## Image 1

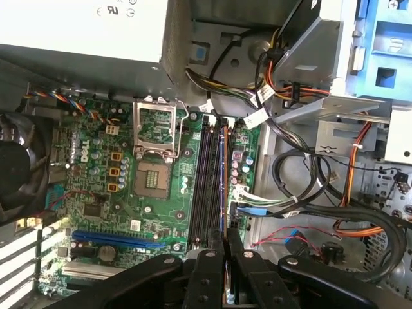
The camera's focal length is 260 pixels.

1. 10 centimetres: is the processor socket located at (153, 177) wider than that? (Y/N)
N
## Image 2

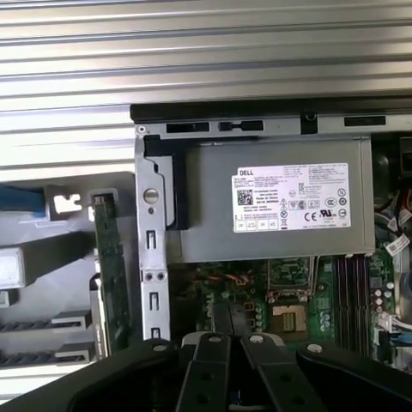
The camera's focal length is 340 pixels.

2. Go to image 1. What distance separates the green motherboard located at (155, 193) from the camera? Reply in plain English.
Roughly 30.2 centimetres from the viewpoint.
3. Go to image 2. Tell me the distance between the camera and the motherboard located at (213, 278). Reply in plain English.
I'd say 36.4 centimetres.
